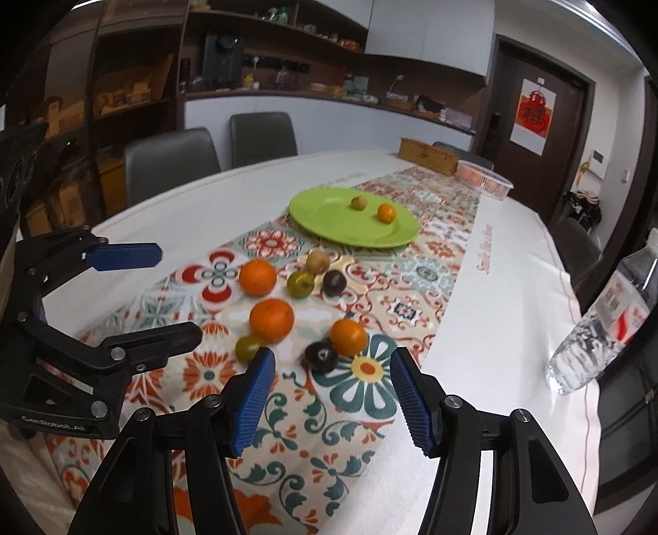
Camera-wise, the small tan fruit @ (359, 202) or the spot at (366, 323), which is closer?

spot at (366, 323)

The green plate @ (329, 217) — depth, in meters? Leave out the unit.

0.413

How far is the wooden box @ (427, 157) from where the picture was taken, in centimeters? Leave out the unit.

92.2

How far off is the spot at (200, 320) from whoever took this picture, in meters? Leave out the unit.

0.226

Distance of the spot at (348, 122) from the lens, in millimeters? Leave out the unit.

1646

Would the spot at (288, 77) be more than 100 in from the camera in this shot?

no

